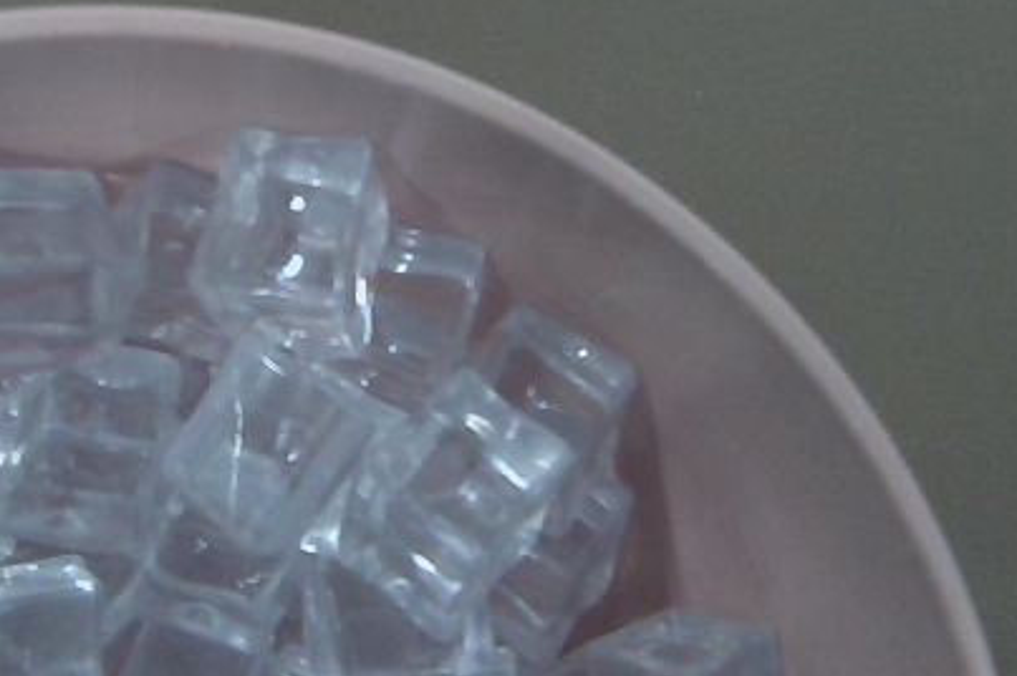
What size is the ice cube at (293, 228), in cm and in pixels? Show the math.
Actual size ≈ 2.5 cm
Opposite edges: (277, 321), (309, 138)
Size in the image = √((309 − 277)² + (321 − 138)²) = 186 px
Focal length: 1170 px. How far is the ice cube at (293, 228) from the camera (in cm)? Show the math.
Distance = focal length × actual size / size in the image = 1170 × 2.5 / 186 = 15.7 cm
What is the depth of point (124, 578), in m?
0.162
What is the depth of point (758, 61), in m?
0.244
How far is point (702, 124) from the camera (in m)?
0.242
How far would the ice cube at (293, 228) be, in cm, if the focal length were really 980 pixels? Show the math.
Distance = focal length × actual size / size in the image = 980 × 2.5 / 186 = 13.2 cm
